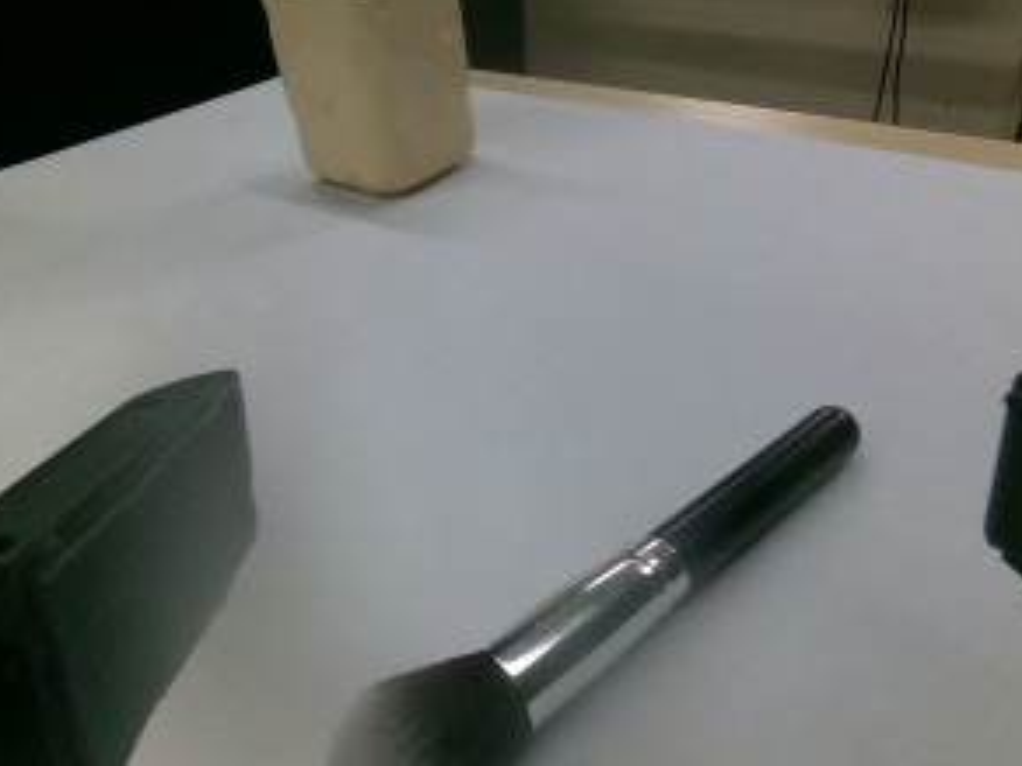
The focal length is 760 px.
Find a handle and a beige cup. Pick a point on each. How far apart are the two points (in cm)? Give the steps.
Handle: at (743, 505), depth ≈ 19.5 cm
Beige cup: at (362, 12), depth ≈ 35.6 cm
Difference across the image ≈ 24.1 cm
Depth difference = 35.6 - 19.5 = 16.1 cm
Distance = √(difference across the image² + depth difference²) = √(24.1² + 16.1²) = 29.0 cm
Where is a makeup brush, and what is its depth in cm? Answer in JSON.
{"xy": [453, 715], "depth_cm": 14.7}
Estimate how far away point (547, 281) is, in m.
0.33
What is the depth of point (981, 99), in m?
1.32
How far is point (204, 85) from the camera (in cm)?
90.9
